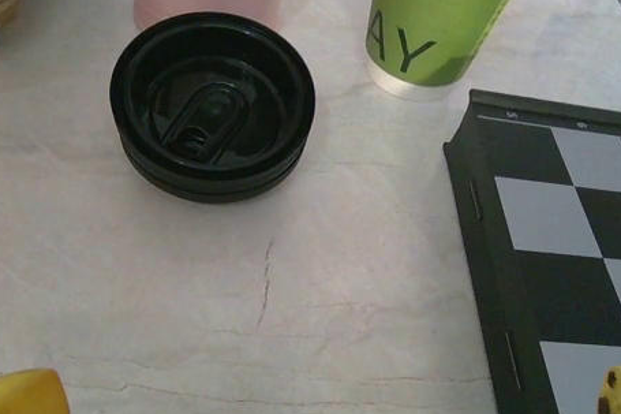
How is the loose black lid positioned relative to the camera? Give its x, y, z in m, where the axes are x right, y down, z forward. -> (-0.053, -0.041, 0.256)
